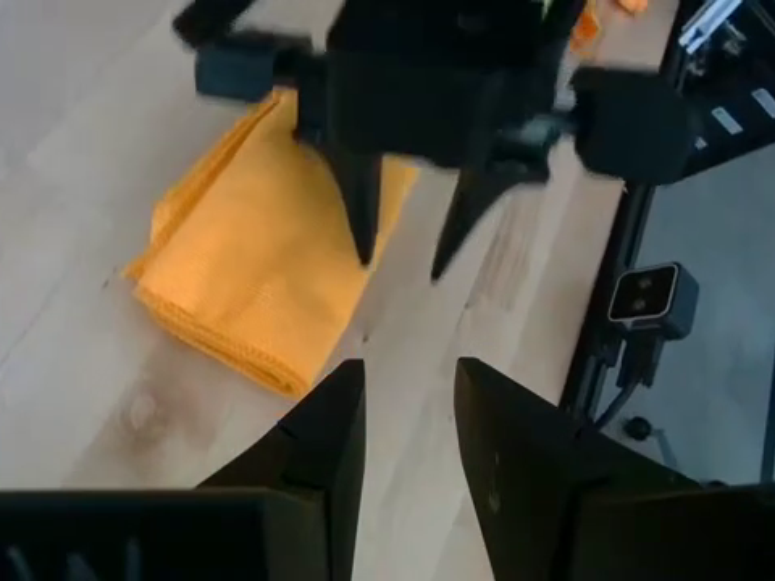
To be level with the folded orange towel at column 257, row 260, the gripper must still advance 14.1 cm.
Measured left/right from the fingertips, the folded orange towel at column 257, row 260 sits 5.7 cm to the left.
